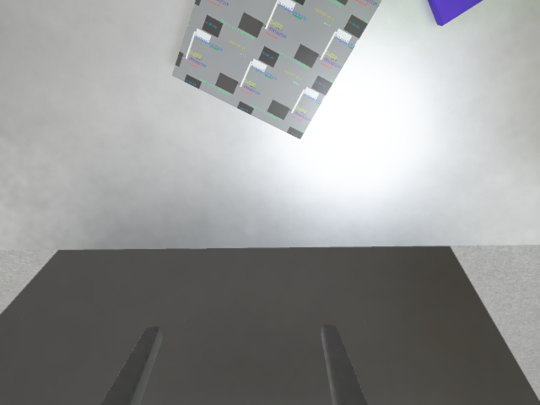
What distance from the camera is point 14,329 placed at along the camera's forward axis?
65.6 centimetres

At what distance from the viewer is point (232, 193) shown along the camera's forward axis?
15.53 inches

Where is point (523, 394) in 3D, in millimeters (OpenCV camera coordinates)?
(366, 277, 491)

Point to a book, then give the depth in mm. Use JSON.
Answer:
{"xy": [271, 54], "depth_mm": 295}

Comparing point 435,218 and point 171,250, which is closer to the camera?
point 435,218

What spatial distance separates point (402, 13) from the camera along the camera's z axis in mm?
286

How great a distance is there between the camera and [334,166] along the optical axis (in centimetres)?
36.7

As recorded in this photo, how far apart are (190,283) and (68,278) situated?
28.6cm

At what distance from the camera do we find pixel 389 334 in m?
0.589

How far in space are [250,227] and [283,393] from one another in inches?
11.04

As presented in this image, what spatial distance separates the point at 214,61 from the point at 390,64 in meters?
0.158

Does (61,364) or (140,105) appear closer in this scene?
(140,105)

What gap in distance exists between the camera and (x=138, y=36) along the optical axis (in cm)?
31.0

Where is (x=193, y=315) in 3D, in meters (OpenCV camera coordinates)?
(-0.146, 0.217, 0.653)

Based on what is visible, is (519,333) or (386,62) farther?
(519,333)

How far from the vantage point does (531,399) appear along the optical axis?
0.485 metres

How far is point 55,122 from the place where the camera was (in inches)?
14.24

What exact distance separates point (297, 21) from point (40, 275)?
808 millimetres
